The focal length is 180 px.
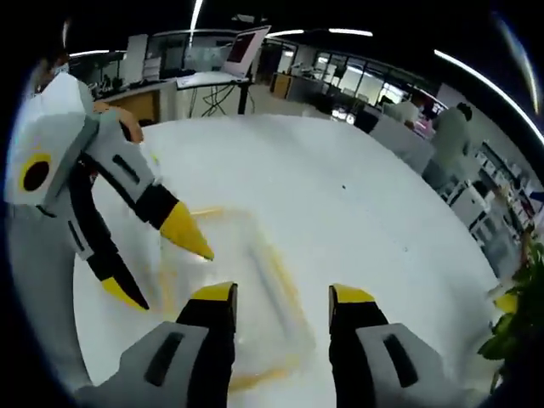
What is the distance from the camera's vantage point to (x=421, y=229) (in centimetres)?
37.9

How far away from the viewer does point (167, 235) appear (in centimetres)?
10.0

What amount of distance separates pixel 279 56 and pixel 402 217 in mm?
5849

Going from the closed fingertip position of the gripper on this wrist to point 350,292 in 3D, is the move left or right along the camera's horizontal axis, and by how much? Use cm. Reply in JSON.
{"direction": "right", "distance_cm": 3.0}

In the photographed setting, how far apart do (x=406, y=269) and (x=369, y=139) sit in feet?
2.51

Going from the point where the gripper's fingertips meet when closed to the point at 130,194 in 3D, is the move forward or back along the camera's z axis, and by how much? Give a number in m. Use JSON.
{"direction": "back", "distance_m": 0.044}

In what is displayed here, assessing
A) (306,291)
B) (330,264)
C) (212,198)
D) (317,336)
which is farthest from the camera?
(212,198)

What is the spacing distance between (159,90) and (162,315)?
7.258ft

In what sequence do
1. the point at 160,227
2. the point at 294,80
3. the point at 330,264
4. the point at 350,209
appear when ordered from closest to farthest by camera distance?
the point at 160,227
the point at 330,264
the point at 350,209
the point at 294,80

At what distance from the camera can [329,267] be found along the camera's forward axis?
0.840ft

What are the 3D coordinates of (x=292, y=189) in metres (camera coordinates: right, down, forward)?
(0.029, -0.037, 0.370)

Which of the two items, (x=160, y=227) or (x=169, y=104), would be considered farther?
(x=169, y=104)

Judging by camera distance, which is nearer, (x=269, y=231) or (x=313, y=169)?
(x=269, y=231)

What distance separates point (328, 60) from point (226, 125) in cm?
573.9

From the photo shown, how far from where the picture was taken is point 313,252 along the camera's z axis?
0.27 metres

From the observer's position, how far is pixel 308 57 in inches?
165.58

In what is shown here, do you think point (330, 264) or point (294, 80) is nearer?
point (330, 264)

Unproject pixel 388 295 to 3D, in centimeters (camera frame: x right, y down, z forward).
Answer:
(18.3, 14.7, 23.3)

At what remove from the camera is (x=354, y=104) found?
4157 mm

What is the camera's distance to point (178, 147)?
402 mm

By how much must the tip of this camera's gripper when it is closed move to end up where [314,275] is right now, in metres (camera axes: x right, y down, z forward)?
(0.039, 0.043, 0.114)

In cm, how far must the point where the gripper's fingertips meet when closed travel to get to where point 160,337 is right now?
10.2

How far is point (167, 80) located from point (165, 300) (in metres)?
2.38

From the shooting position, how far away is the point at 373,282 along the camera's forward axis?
0.25 meters

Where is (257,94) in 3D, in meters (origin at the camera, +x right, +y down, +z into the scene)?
(-0.569, -3.048, 4.193)

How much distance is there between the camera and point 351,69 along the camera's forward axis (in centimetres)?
389.1

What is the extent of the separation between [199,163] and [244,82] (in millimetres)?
415
